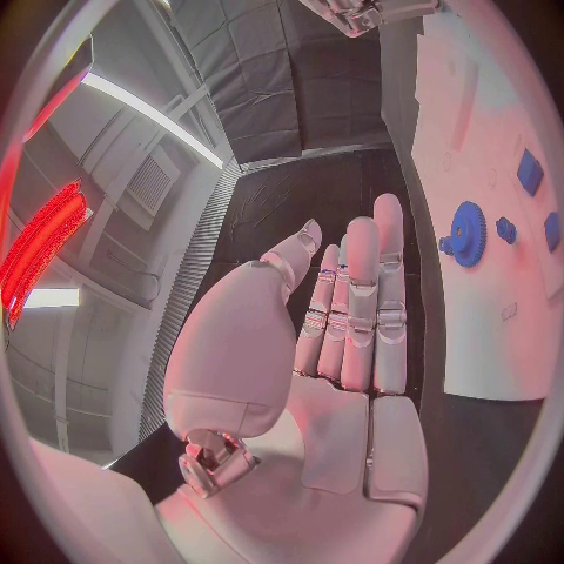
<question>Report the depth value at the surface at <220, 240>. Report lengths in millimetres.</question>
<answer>1124 mm from the camera.</answer>
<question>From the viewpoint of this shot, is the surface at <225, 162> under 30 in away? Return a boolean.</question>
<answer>false</answer>
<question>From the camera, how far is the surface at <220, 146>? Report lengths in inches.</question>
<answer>Around 84.0 in.</answer>
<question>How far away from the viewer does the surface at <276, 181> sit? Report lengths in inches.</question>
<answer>Depth: 44.5 in.</answer>
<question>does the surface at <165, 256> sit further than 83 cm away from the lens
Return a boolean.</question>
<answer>true</answer>
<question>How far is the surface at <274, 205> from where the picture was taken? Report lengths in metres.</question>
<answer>Approximately 1.040 m.</answer>
